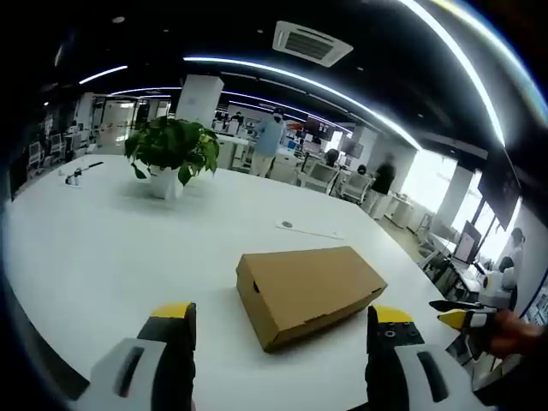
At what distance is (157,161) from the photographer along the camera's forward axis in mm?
434

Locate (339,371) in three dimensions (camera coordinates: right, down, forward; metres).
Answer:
(0.102, 0.265, 0.230)

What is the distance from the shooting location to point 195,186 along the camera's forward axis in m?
0.72

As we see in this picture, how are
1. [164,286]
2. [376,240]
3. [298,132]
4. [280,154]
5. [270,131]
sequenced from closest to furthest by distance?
[164,286] < [376,240] < [270,131] < [280,154] < [298,132]

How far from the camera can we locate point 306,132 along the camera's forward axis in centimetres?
289.3

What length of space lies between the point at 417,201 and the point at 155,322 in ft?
16.93

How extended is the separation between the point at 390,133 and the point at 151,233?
597.4 centimetres

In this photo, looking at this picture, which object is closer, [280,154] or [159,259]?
[159,259]

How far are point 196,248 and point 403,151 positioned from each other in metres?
5.79

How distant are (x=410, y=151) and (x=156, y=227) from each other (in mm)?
5776

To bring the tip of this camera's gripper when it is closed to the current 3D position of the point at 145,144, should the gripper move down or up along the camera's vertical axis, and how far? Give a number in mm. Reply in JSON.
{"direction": "up", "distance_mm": 289}

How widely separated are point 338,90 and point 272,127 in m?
2.29

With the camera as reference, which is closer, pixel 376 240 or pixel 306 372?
pixel 306 372

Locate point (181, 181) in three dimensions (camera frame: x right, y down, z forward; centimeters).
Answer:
(-30.2, -12.6, 47.4)

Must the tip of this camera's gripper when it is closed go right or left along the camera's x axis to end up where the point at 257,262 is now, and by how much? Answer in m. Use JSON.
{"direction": "left", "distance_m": 0.040}

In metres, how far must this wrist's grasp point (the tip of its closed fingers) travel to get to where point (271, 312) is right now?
0.12

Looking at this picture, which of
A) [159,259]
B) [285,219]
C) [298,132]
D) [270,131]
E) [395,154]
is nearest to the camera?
[159,259]

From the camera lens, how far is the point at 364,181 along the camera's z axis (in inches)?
118.23

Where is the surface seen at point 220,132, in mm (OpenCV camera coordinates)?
(-1821, -2671, 4612)

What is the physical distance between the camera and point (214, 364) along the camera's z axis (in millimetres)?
196

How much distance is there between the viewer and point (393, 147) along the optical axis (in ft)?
14.77

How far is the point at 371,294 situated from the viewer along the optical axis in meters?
0.31

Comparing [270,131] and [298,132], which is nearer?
[270,131]

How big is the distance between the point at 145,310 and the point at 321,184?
8.687 feet

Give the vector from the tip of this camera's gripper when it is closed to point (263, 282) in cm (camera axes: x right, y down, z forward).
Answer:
(-2.7, 4.0, 14.1)

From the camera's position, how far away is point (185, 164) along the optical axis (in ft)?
1.52

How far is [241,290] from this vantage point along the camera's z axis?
1.053 ft
